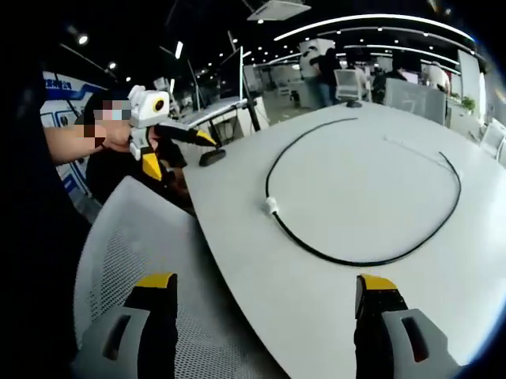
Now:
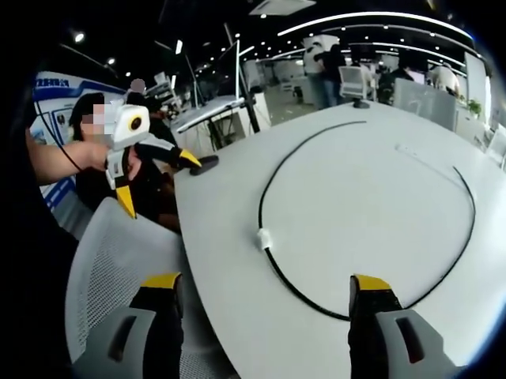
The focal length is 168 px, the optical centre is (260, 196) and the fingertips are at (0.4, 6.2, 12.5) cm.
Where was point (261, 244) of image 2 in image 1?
[269, 209]
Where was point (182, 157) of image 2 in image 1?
[199, 136]
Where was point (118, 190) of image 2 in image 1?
[144, 157]
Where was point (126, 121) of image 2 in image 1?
[151, 103]
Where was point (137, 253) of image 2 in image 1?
[152, 233]
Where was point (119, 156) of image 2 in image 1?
[143, 133]
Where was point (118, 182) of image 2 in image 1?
[144, 151]
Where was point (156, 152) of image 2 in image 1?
[175, 132]
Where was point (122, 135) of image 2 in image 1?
[146, 114]
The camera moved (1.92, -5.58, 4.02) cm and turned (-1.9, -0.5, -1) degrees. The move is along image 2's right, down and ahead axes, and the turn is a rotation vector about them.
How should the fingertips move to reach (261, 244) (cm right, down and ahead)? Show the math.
Same point in image 1: (269, 209)
Lens distortion: small
Corrected for the turn = (269, 209) rotated by (1.9, 0.5, 1) degrees = (270, 204)
Shift in y = 204 - 244 = -40 px
Pixels from centre = 204 - 196 = 8 px
Depth = (focal length * move down - pixels from centre * move ahead) / shift = (168 * (-5.58) - 8 * 4.02) / (-40) = (-937.44 - 32.16) / (-40) = -969.6 / (-40) = 24.2 cm
Right of the camera ≈ 0.1 cm
Down from the camera ≈ 7.1 cm
From the fingertips = (right, down, depth) - fingertips = (0.1, 7.1, 24.2) - (0.4, 6.2, 12.5) = (-0.3, 0.9, 11.7) cm
If I closed now, would that point be between the fingertips? no
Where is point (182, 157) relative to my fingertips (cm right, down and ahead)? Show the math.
Same point in image 1: (199, 136)
Lens distortion: too large to triangulate
Depth by eye ≈ 27.0 cm
Right of the camera ≈ -14.0 cm
Down from the camera ≈ -6.9 cm
From the fingertips = (right, down, depth) - fingertips = (-14.0, -6.9, 27.0) - (0.4, 6.2, 12.5) = (-14.4, -13.1, 14.5) cm
If I closed now, would that point be between the fingertips? no
